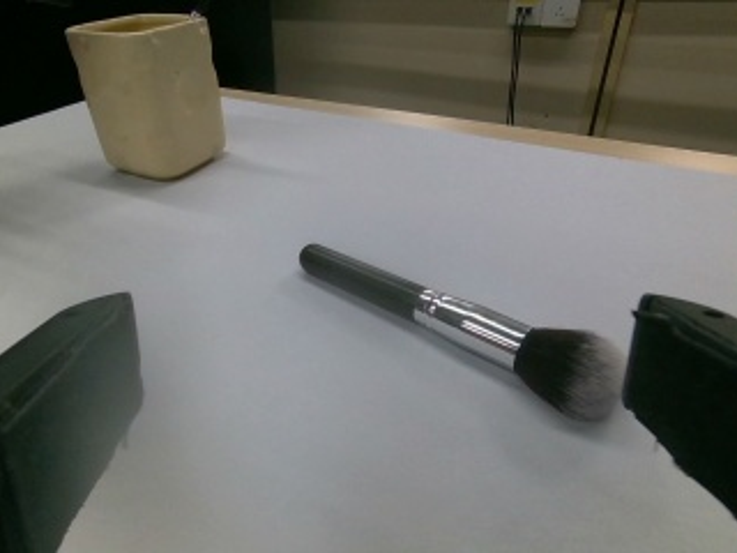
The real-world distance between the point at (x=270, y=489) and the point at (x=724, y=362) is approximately 14.3 cm.
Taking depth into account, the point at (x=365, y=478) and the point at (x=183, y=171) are 29.6 cm apart.
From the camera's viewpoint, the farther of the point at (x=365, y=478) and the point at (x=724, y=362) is the point at (x=365, y=478).
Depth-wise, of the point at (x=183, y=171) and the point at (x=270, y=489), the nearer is the point at (x=270, y=489).
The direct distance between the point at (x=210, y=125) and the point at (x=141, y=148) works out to 5.8 cm.
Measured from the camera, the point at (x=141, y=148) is 36.5 cm away.
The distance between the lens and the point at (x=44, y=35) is 85.8 cm.
